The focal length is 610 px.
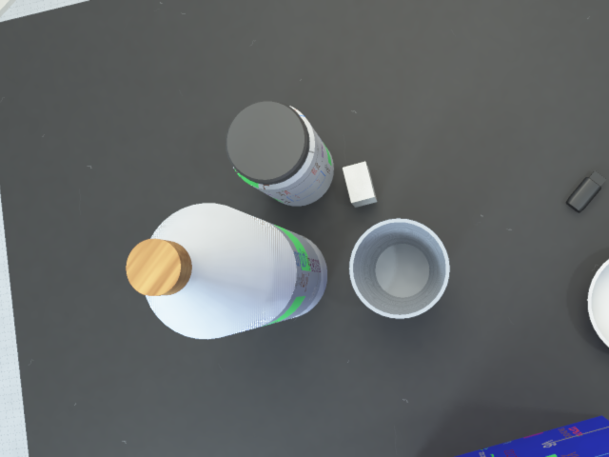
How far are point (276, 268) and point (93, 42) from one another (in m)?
0.429

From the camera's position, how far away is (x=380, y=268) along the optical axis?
23.79 inches

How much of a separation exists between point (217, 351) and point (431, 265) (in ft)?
0.775

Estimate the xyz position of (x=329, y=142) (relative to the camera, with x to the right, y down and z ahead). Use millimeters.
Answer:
(26, -89, 630)

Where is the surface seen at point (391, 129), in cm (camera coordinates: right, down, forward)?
(8.9, -10.2, 61.9)

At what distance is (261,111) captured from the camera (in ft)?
1.646

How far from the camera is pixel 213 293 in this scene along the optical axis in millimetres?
357

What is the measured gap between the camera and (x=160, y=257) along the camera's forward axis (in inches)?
12.67

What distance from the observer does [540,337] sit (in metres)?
0.573

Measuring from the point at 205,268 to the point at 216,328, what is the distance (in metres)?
0.054

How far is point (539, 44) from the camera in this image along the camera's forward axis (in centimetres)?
59.8

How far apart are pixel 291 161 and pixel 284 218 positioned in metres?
0.146

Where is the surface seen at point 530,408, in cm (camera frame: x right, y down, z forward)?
(21.5, 17.2, 57.0)

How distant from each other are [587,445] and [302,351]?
0.272 m

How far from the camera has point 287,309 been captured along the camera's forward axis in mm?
486

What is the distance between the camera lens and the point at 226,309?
14.63 inches

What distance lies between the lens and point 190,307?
1.173 feet
